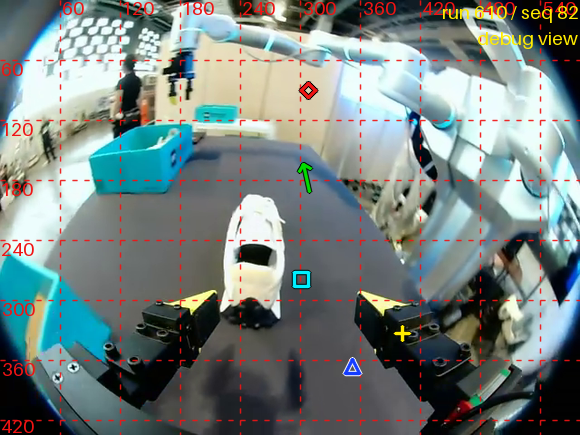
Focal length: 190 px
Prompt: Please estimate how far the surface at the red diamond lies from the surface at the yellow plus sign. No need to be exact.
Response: Around 93 inches

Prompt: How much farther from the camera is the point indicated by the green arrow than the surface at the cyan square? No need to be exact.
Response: Around 19 inches

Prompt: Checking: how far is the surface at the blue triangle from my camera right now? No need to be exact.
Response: Around 9 inches

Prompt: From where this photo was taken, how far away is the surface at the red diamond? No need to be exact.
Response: Around 72 inches

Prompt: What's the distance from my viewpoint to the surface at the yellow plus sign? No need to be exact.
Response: Around 2 inches

